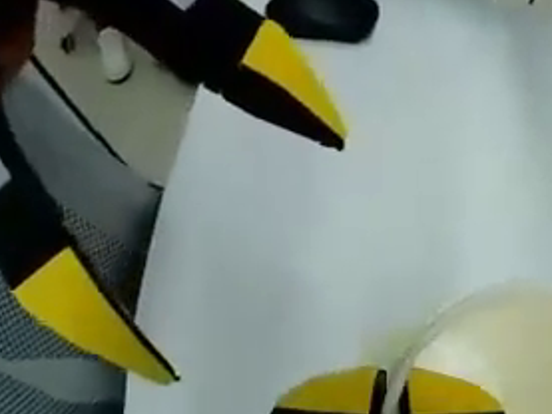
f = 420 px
[INFO] depth offset point (419, 20) relative to point (256, 293): 9.0 cm
[INFO] lens-to-point (499, 50) distance: 32.1 cm
[INFO] point (156, 411) depth (from camera): 22.8 cm
[INFO] point (178, 98) depth value: 127.1 cm
